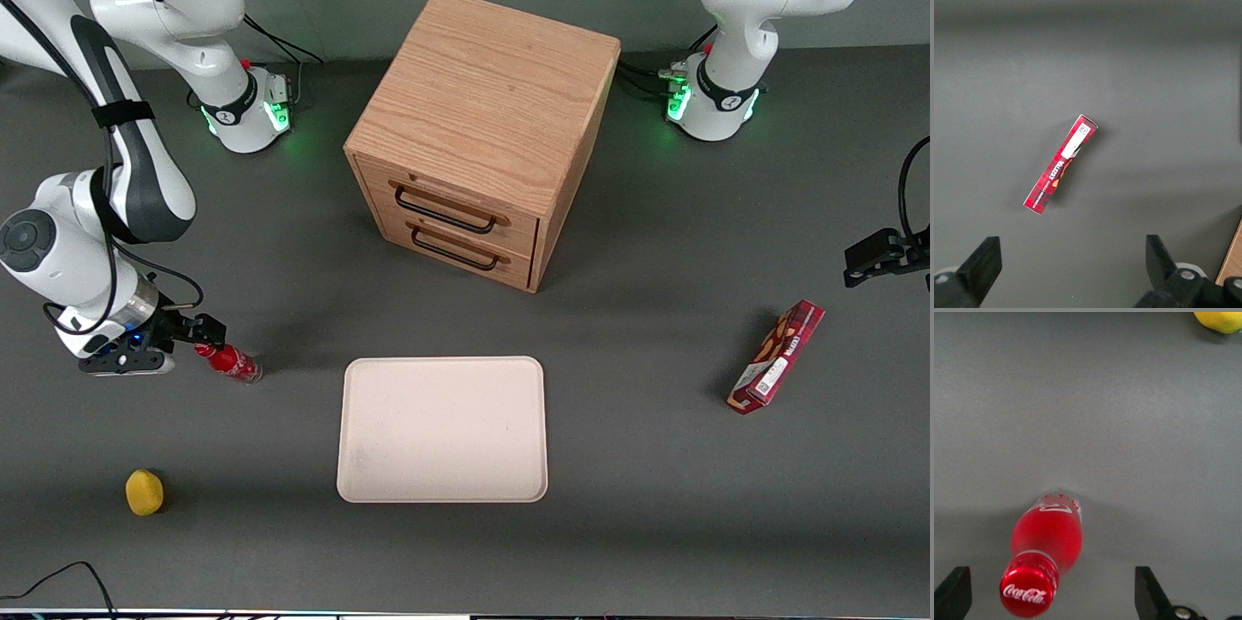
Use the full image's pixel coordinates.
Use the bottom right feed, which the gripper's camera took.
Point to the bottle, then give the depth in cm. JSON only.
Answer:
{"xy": [1045, 551], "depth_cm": 15.9}

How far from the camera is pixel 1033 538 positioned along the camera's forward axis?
0.173 meters

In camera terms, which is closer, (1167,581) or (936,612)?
(936,612)

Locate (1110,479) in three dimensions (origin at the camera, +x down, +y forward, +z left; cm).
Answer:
(1.5, 31.2, -2.4)

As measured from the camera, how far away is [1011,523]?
308mm

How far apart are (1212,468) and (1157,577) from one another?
0.435 ft

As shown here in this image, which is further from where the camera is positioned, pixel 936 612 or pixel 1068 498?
pixel 1068 498

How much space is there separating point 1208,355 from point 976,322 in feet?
0.811

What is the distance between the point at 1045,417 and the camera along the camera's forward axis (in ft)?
1.006

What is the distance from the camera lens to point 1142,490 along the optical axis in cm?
31.4

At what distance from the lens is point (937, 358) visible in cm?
29.9

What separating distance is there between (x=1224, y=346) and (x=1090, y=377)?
14.4 cm

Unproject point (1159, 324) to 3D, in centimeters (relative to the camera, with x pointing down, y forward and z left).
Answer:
(-14.8, 31.0, -7.4)

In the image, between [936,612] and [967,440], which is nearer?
[936,612]

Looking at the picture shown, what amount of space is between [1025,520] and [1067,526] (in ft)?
0.103

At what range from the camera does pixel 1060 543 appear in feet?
0.587

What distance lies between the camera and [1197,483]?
0.317 m

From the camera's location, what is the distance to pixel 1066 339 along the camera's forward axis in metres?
0.306
